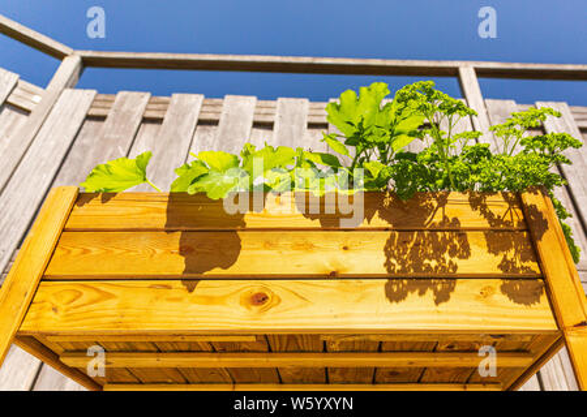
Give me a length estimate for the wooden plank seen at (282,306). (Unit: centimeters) 70.8 cm
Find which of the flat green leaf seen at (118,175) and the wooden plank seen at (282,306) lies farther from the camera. The flat green leaf
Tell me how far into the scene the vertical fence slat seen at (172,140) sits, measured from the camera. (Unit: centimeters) 134.4 cm
